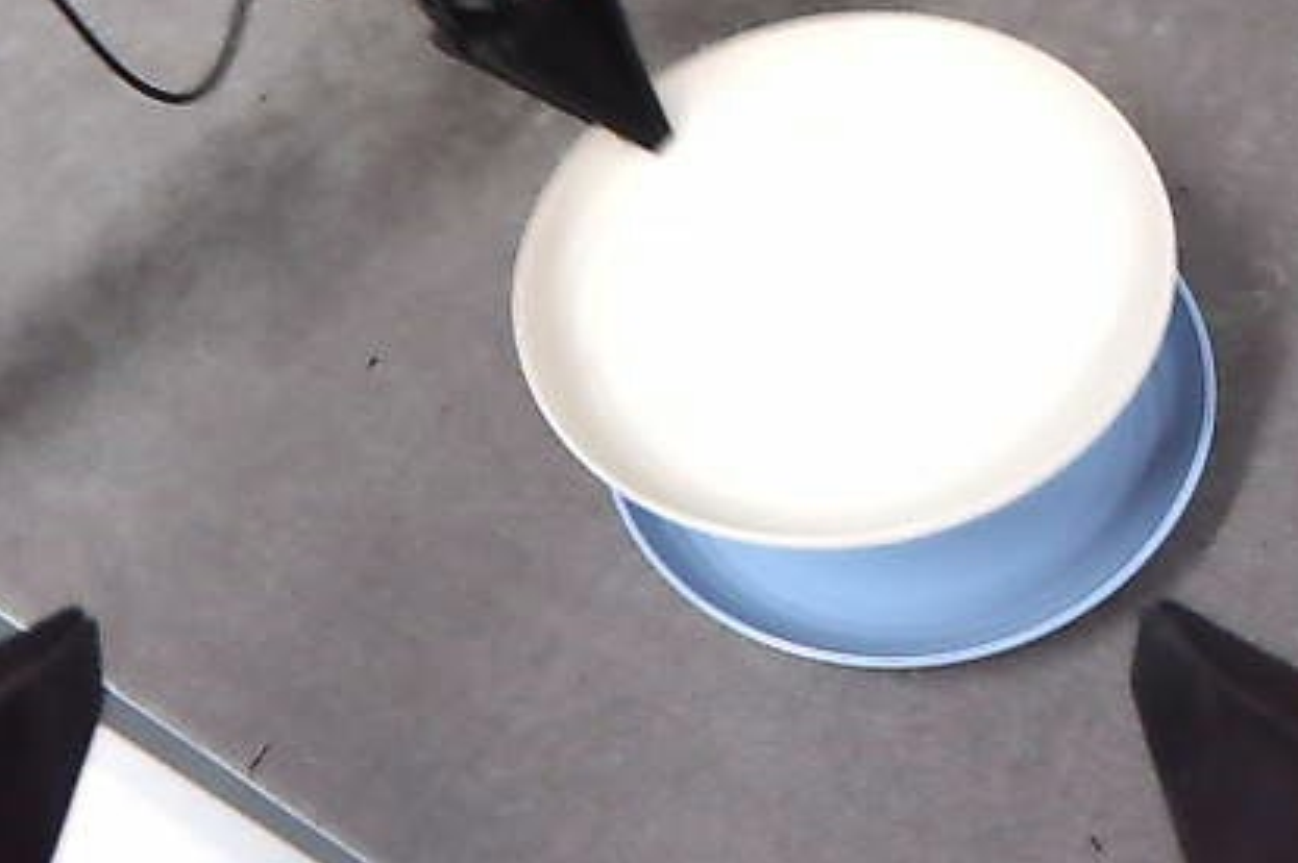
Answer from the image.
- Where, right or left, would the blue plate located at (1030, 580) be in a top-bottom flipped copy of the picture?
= right
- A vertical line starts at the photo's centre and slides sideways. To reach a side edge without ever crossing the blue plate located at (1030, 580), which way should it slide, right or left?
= left
